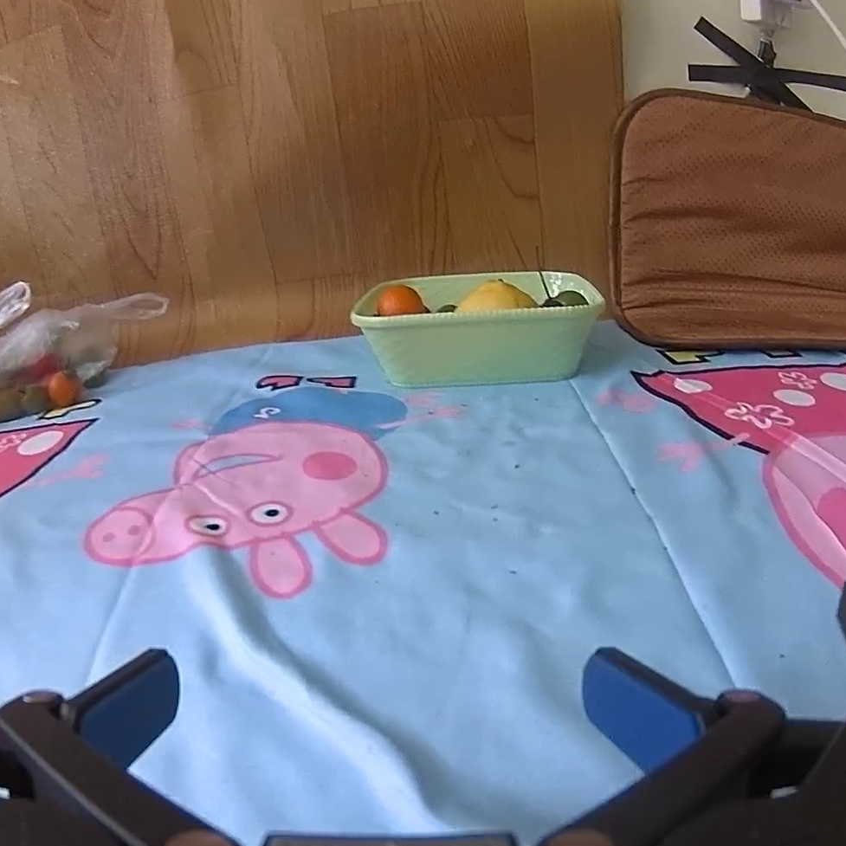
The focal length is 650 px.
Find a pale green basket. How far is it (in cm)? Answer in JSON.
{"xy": [519, 345], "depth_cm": 40.6}
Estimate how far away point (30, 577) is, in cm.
28.6
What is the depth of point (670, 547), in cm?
25.3
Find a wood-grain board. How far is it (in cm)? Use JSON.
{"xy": [255, 119], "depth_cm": 51.8}
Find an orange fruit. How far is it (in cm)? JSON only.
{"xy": [399, 299], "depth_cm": 45.6}
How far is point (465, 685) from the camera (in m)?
0.208
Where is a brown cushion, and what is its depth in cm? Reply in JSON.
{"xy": [760, 224], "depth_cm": 52.4}
